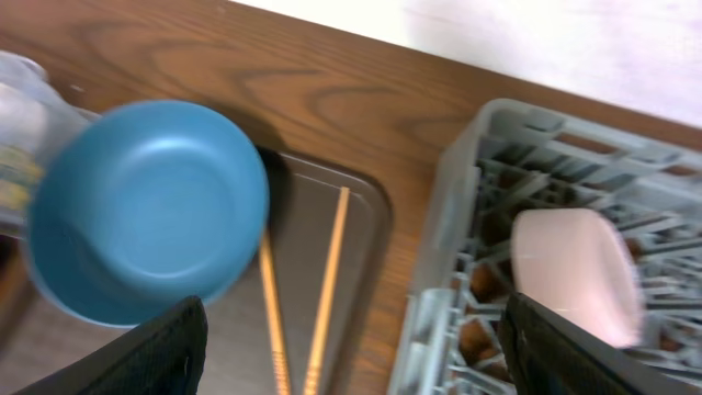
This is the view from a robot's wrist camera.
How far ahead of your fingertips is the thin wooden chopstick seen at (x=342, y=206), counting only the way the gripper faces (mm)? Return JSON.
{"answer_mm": 250}
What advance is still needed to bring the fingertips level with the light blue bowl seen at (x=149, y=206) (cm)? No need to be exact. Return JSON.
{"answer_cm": 24}
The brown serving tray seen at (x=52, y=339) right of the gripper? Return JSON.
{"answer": false}
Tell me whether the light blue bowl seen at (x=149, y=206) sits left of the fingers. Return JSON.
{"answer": true}
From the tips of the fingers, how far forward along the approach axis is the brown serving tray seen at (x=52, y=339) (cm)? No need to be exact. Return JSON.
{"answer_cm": 16}
